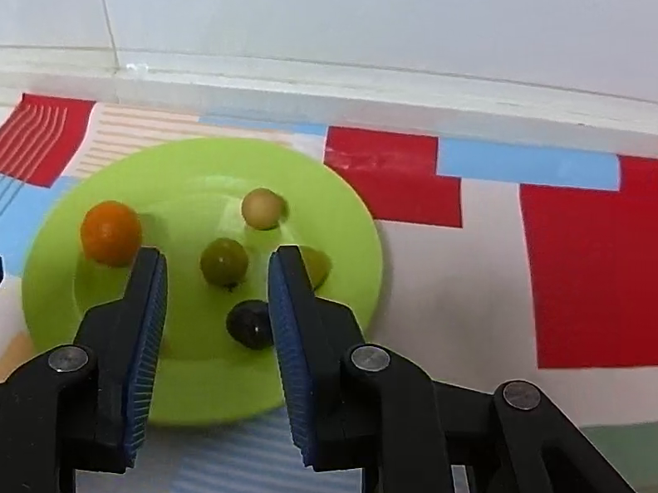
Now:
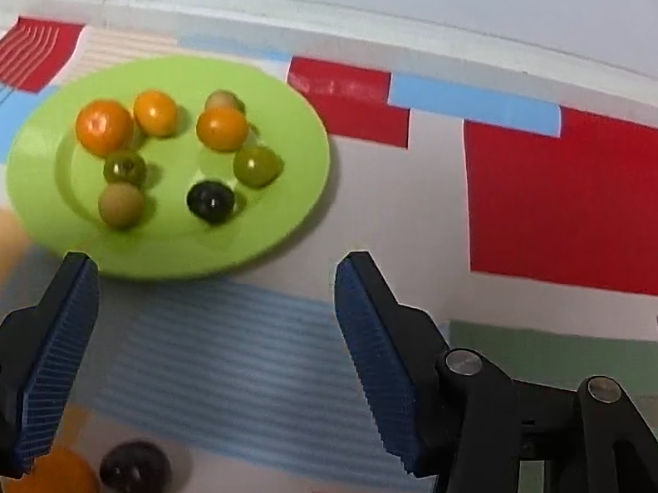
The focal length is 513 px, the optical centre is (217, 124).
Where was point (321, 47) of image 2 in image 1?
[359, 114]
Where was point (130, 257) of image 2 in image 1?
[167, 395]
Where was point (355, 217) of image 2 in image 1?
[413, 319]
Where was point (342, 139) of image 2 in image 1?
[390, 224]
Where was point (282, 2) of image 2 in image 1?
[311, 66]
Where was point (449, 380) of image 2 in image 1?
on the gripper
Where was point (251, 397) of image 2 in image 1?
out of view
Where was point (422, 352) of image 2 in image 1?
on the gripper
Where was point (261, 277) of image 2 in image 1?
hidden
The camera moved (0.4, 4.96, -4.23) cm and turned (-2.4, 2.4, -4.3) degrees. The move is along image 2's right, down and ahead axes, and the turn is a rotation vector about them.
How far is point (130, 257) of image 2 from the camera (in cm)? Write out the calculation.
Match in image 1: (167, 395)
Lens distortion: too large to triangulate
Estimated depth: about 27.4 cm
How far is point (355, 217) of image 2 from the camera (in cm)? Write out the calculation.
Match in image 1: (413, 319)
Lens distortion: too large to triangulate
Estimated depth: about 31.3 cm
